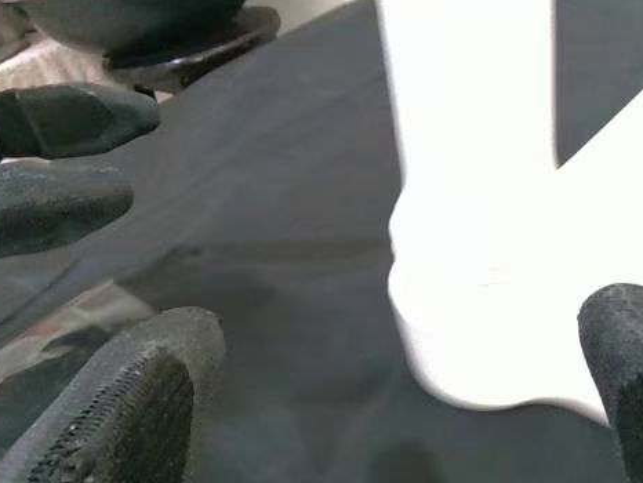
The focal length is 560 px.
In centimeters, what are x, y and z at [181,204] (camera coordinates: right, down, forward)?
(-7.2, -1.9, 29.5)

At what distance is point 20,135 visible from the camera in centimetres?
23.1

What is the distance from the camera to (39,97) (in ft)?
0.750

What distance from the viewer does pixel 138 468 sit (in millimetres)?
71

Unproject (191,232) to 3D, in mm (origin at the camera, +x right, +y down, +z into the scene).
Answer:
(-61, -4, 270)

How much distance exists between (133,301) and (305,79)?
0.236 metres

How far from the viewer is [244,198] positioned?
0.936 feet

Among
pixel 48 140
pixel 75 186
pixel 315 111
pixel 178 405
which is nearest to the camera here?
pixel 178 405

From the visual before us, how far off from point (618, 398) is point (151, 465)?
0.068 m

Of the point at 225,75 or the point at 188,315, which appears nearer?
the point at 188,315

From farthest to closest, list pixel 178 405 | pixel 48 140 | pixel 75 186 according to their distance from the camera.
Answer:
pixel 48 140 > pixel 75 186 > pixel 178 405

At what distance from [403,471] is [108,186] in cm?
12.2

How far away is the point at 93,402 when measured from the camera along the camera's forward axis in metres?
0.068

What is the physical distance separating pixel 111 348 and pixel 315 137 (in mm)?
257

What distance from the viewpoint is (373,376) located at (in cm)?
17.4

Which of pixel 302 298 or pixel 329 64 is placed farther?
pixel 329 64

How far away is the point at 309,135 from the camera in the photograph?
1.072 feet

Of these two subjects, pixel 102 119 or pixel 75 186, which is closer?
pixel 75 186

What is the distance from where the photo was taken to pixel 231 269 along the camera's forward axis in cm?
23.6

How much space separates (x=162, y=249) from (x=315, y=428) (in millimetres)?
132

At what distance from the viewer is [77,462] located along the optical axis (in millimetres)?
63

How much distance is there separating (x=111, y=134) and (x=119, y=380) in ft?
0.631

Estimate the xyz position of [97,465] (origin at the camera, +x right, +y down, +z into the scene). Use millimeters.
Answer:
(-25, 25, 64)
